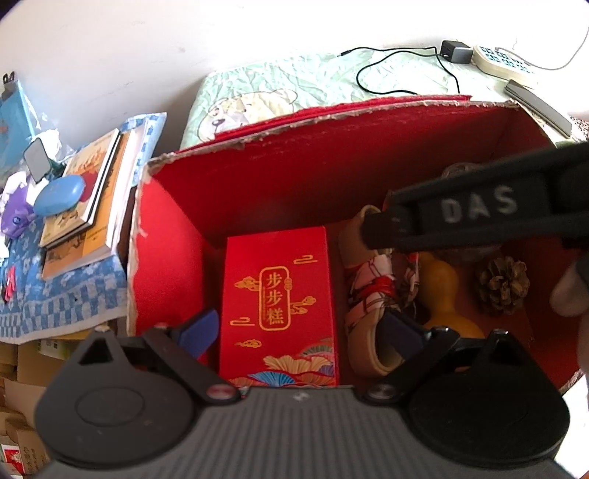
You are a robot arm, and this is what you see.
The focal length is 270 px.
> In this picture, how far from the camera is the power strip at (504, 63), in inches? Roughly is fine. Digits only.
14
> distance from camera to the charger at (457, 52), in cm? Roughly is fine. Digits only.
38
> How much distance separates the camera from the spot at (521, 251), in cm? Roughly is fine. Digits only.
19
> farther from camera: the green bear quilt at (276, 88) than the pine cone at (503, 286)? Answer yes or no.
yes
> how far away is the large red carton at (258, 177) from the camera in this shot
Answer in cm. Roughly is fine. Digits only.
18
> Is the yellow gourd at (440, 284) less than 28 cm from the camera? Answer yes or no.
yes
